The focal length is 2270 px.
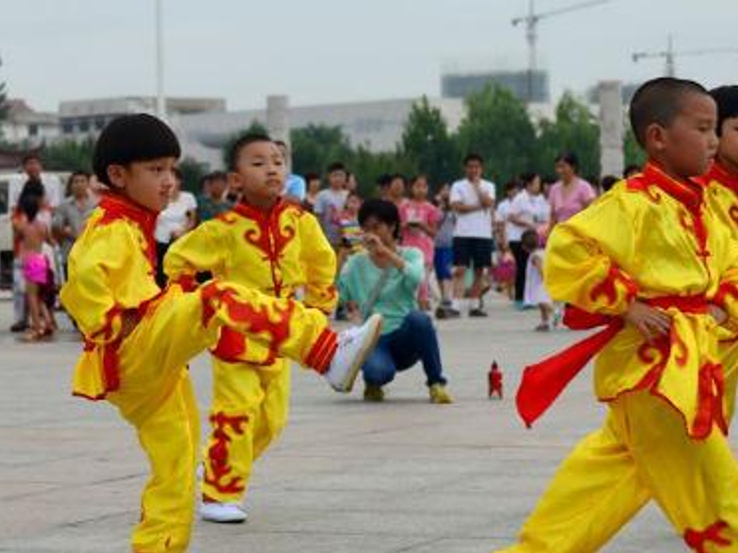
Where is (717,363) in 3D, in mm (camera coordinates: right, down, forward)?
(948, 236, 6157)

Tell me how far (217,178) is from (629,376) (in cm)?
1611

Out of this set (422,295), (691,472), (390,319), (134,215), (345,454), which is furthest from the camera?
(422,295)

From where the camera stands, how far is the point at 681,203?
6256 millimetres

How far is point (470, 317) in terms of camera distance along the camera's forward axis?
2519 cm

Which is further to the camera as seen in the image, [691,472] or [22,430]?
[22,430]

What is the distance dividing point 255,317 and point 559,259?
41.2 inches

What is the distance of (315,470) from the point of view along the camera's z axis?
10.4 metres

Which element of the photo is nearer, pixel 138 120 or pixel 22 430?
pixel 138 120

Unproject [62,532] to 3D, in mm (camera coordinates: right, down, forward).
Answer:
(-1149, 960, 8563)

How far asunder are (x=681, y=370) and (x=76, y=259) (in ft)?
6.64

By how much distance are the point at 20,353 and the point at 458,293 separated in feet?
24.4

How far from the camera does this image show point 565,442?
1136cm

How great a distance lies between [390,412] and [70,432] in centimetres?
196

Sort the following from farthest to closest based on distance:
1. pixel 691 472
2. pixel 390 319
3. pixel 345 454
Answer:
pixel 390 319
pixel 345 454
pixel 691 472

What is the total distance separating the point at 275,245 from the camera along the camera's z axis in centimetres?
945

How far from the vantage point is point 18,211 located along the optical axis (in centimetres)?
2268

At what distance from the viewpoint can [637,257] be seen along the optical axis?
243 inches

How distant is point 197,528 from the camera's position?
8700 millimetres

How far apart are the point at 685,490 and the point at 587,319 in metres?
0.57

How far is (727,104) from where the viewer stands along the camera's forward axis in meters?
8.09

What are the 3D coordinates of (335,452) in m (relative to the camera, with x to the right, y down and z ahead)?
(-0.17, 0.87, 11.17)

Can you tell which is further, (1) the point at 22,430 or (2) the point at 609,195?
(1) the point at 22,430
